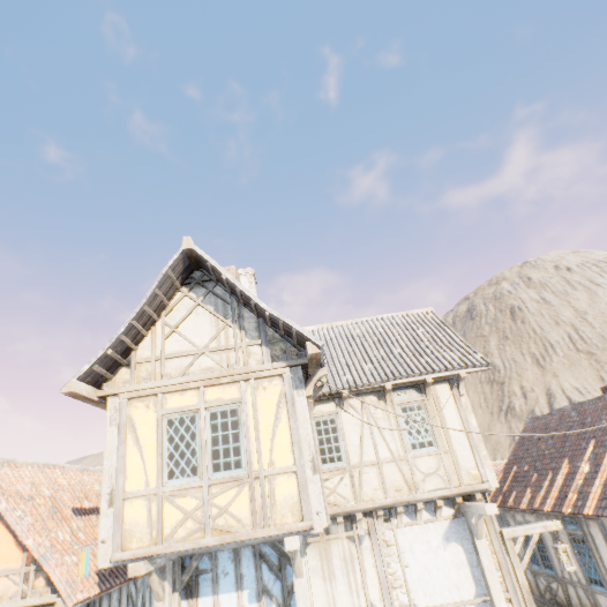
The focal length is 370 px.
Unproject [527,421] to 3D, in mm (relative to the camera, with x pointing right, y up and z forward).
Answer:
(10080, -5427, 16837)

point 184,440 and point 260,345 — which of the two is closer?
point 184,440

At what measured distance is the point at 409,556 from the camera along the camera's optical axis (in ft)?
30.3

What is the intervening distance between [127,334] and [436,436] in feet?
26.9

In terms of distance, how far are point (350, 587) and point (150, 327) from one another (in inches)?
316

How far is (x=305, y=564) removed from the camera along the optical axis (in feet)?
23.4

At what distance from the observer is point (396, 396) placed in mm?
10520

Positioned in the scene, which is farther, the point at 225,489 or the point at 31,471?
the point at 31,471

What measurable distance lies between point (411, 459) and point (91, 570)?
26.0 ft

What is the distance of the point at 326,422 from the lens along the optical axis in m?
10.2

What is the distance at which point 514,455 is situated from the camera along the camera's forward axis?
52.5 ft

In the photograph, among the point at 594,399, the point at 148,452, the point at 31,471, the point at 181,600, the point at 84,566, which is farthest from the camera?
the point at 594,399

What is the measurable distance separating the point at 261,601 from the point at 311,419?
160 inches

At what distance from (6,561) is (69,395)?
4.42 meters

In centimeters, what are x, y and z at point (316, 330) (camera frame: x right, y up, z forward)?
(46, -107, 1361)

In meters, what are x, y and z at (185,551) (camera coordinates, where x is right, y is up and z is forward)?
(-2.10, -4.40, 6.28)

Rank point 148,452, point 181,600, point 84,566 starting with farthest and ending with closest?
point 181,600
point 148,452
point 84,566

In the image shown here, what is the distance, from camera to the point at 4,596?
734 cm

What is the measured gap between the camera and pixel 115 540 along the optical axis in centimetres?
629

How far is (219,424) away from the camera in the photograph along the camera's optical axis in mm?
7246

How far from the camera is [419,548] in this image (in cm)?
930

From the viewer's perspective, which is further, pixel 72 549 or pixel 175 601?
pixel 72 549

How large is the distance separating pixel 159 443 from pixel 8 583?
4779mm
